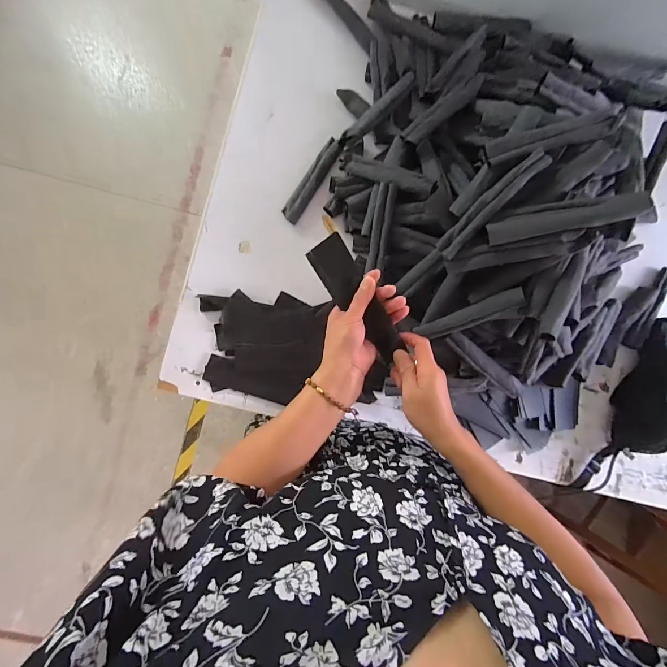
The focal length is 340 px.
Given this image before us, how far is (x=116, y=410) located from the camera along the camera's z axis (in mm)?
1419

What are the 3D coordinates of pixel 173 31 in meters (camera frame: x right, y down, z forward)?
(-0.660, -1.244, 1.398)

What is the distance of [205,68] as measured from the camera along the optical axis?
1.412m

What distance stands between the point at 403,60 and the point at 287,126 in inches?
10.47

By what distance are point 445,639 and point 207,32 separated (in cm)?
197.2

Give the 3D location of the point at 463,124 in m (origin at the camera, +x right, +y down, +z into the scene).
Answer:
(0.246, -0.398, 0.645)

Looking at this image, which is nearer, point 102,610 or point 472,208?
point 102,610

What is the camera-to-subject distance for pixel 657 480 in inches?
28.51

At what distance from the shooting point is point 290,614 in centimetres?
19.7

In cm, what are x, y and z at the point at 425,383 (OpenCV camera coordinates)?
(11.2, 6.1, 41.3)

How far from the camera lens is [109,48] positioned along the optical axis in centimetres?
141.5

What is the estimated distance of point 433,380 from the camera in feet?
1.348

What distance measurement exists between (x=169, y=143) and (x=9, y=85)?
2.931ft

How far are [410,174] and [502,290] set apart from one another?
0.863 feet

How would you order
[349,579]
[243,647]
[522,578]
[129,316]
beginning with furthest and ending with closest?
1. [129,316]
2. [522,578]
3. [349,579]
4. [243,647]

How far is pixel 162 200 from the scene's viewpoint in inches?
57.13

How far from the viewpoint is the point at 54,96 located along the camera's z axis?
1.692m

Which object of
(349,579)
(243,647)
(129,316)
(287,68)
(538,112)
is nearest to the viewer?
(243,647)

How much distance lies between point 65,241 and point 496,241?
173.1cm

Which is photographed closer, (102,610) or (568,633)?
(102,610)

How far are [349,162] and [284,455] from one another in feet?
1.723

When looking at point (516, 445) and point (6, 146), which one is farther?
point (6, 146)

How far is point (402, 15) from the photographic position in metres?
0.687
